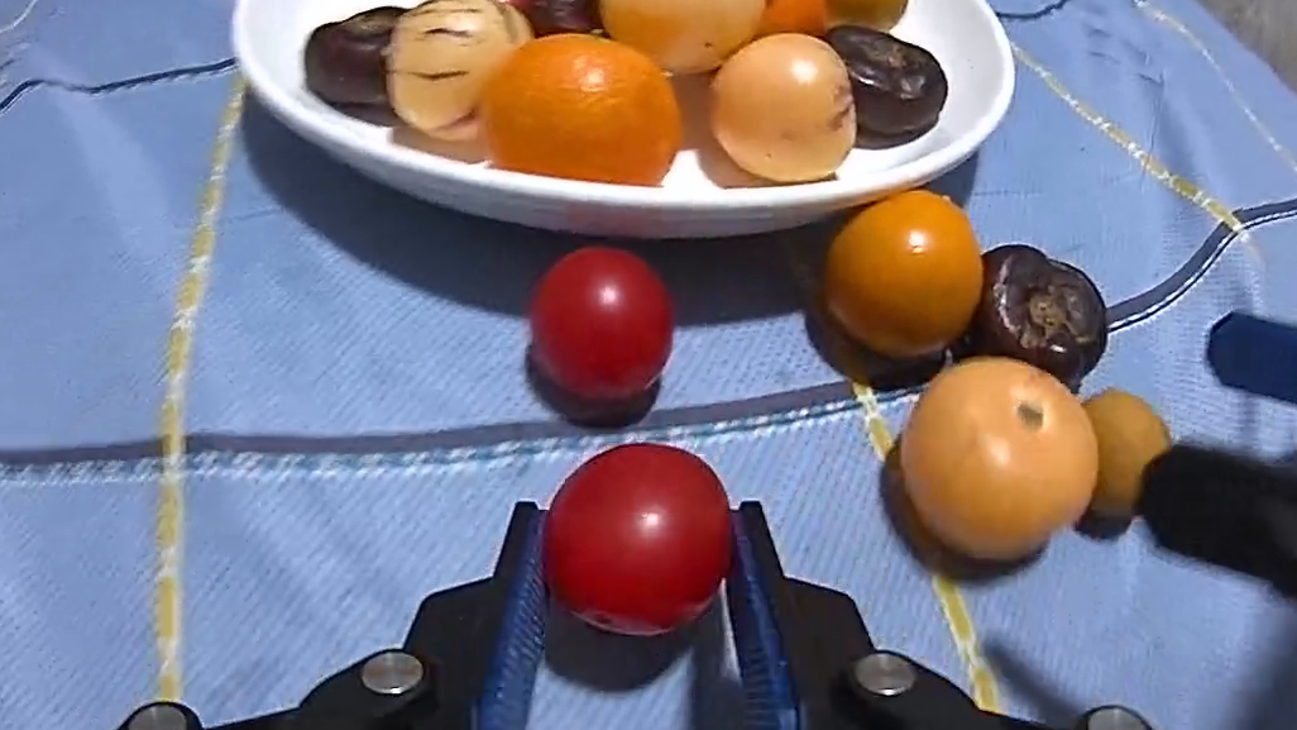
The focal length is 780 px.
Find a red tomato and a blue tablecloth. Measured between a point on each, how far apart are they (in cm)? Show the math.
Red tomato: pixel (637, 539), depth ≈ 10.9 cm
Blue tablecloth: pixel (38, 287), depth ≈ 17.5 cm
Difference in the image plane ≈ 17.7 cm
Depth difference = 17.5 - 10.9 = 6.6 cm
Straight-line distance = sqrt(difference in the image plane^2 + depth difference^2) = sqrt(17.7^2 + 6.6^2) = 18.9 cm
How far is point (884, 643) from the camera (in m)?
0.14
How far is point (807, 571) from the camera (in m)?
0.15
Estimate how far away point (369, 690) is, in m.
0.07
